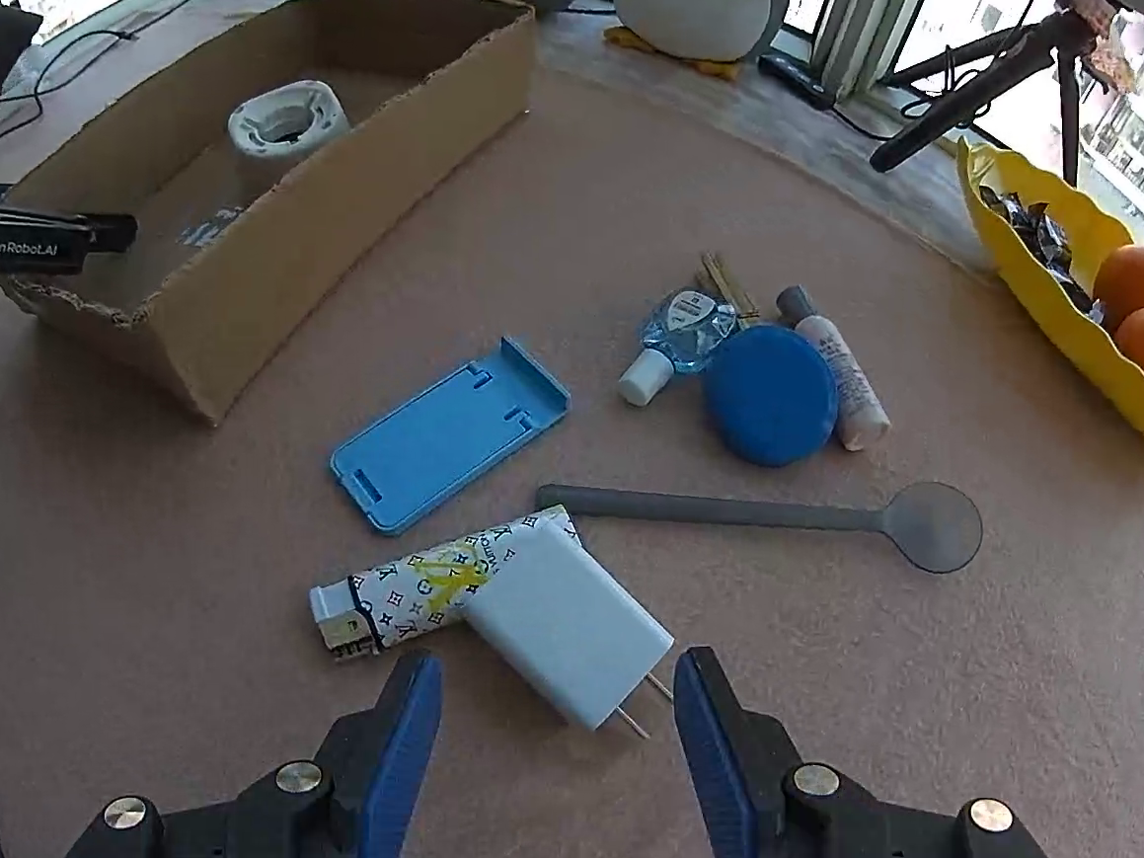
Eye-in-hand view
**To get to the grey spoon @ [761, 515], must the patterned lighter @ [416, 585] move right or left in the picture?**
Right.

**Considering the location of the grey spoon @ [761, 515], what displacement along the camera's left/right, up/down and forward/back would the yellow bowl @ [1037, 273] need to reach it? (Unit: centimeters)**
Left: 17.2 cm, down: 11.8 cm, back: 2.3 cm.

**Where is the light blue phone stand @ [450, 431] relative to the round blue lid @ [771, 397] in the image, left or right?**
Left.

